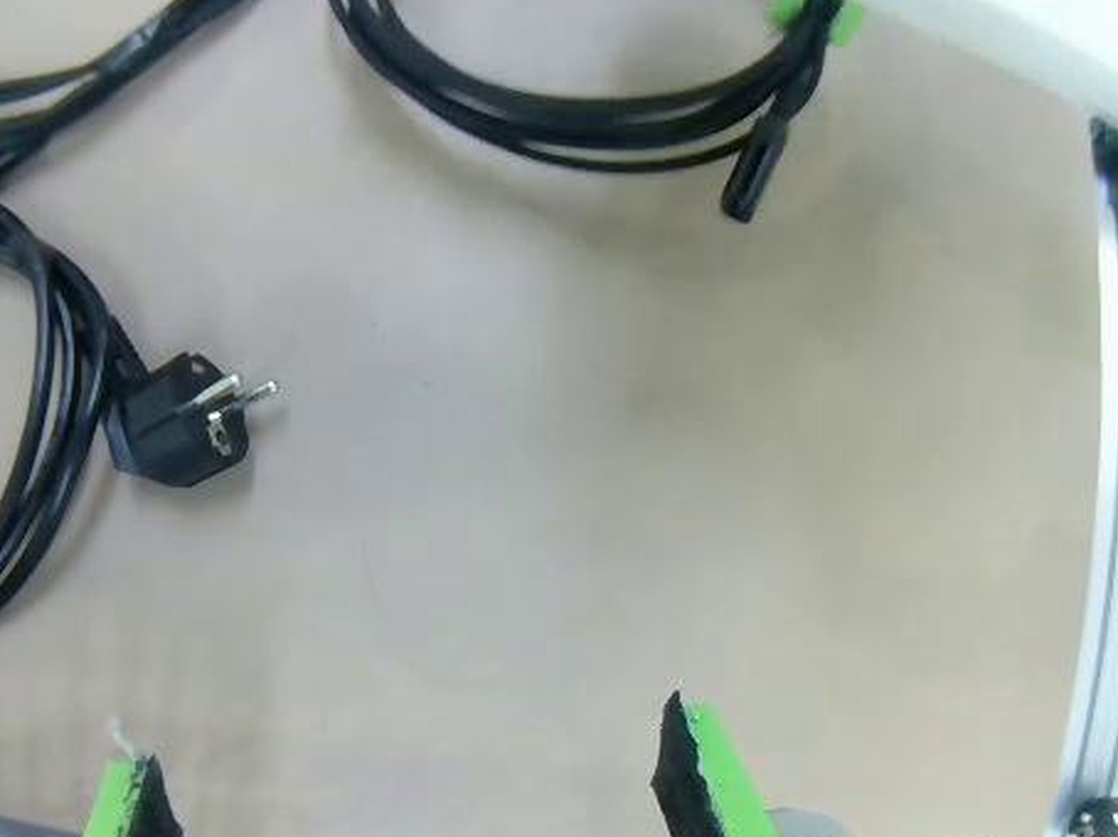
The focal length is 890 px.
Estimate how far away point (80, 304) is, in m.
0.268
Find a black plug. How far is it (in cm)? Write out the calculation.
Position in the image: (173, 422)
Edges: (162, 482), (207, 360)
Span in the image = √((207 − 162)² + (482 − 360)²) = 130 px
True span ≈ 4.0 cm
Distance = focal length × true span ÷ span in the image = 890 × 4.0 ÷ 130 = 27.4 cm
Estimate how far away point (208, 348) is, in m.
0.281
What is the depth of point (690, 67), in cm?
27.2
